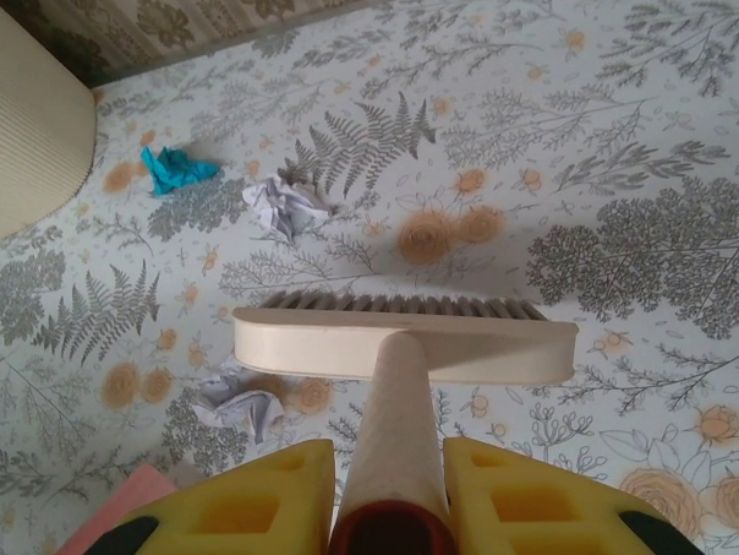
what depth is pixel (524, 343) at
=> 19.5 cm.
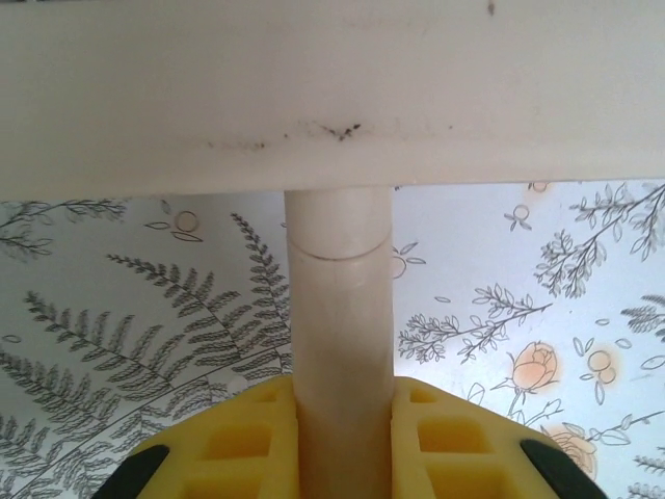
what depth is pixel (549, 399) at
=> 15.0 cm.
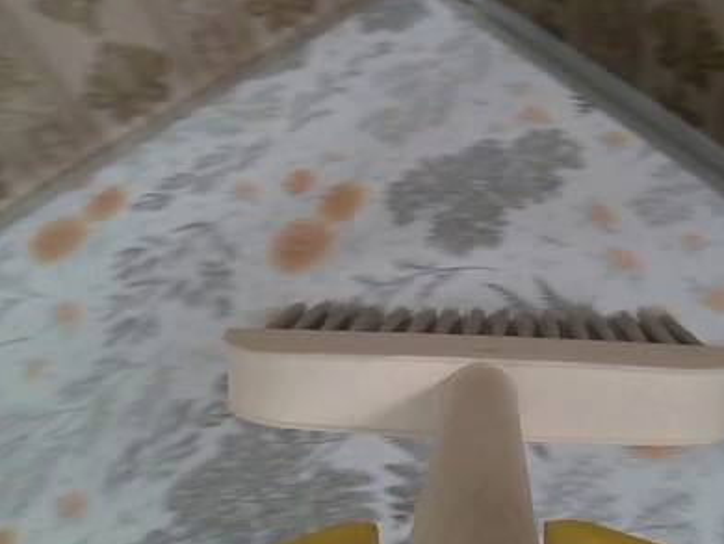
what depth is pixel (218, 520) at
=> 38.1 cm.
